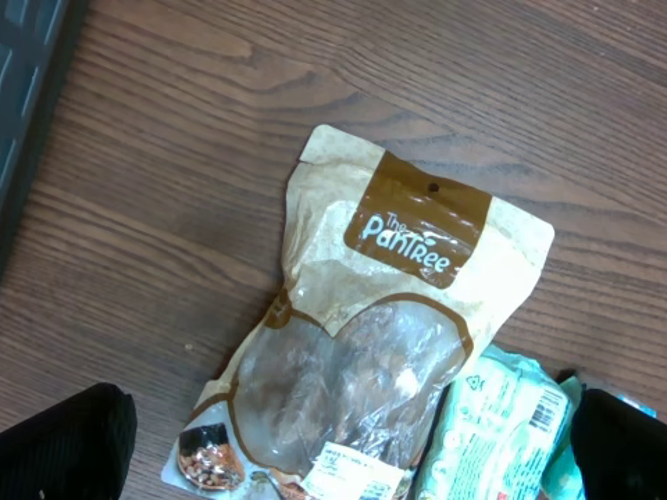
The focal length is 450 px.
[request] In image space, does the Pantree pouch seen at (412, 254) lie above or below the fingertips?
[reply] Above
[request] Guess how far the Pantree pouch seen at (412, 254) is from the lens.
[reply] 251 millimeters
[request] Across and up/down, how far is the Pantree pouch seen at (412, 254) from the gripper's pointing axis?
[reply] Right: 36 millimeters / down: 40 millimeters
